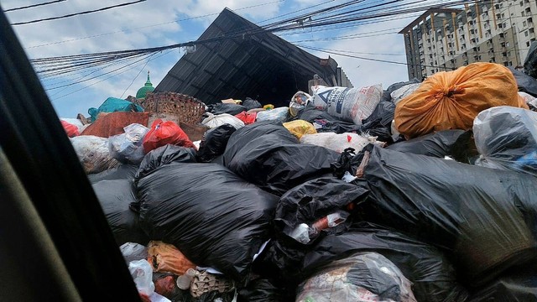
The depth of pixel (25,198) is 156 cm.
The depth of the orange plastic bag at (456,98) is 333 cm.
Between the plastic wrapper at (206,215) and the white plastic bag at (339,141), the greater distance from the camera belongs to the white plastic bag.
The red plastic bag at (165,136) has a depth from the camera of 392 cm.
Of pixel (526,142) and the transparent plastic bag at (93,153), the more distant from the viewpoint is the transparent plastic bag at (93,153).
In this photo, of pixel (1,61) and pixel (294,231), the one closer to the camera is pixel (1,61).
Between the red plastic bag at (165,136) and the orange plastic bag at (456,98), the distance is 202 cm.
